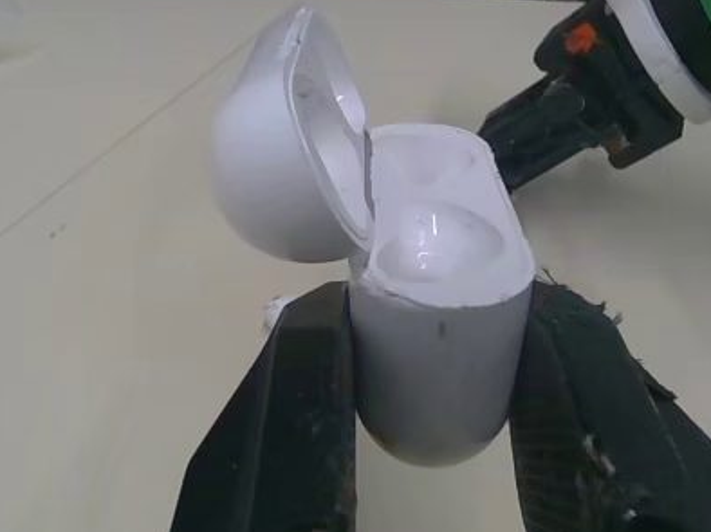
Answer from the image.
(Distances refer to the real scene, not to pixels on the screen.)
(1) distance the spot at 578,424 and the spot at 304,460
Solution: About 2.5 cm.
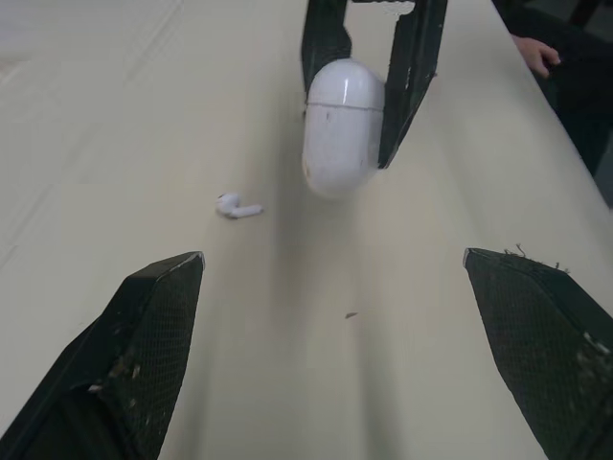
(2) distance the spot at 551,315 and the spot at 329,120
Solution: About 8.4 cm.
